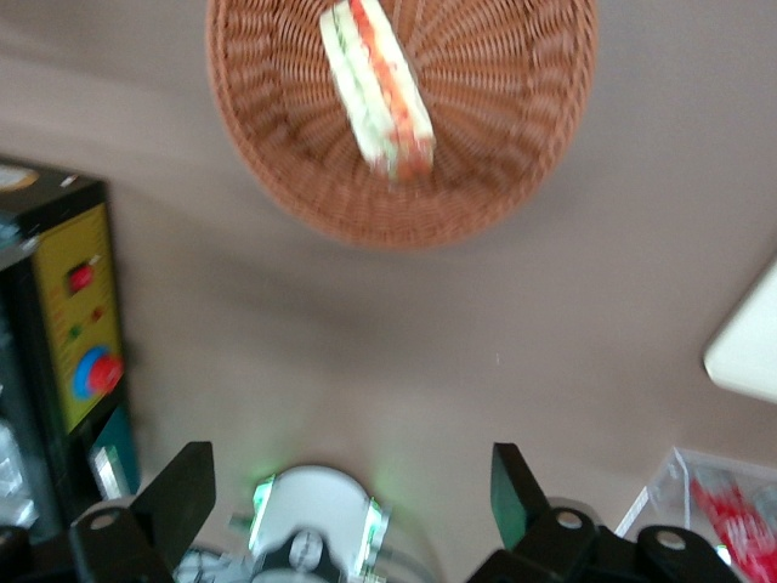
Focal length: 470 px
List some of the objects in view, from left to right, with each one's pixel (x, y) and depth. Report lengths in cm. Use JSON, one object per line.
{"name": "yellow black control box", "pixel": [62, 378], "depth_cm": 47.1}
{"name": "wrapped sandwich", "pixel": [390, 122], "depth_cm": 31.1}
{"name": "brown wicker basket", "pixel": [504, 85], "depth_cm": 39.6}
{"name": "clear plastic container", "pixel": [687, 491], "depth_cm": 58.2}
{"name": "white plastic object", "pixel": [742, 357], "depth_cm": 50.7}

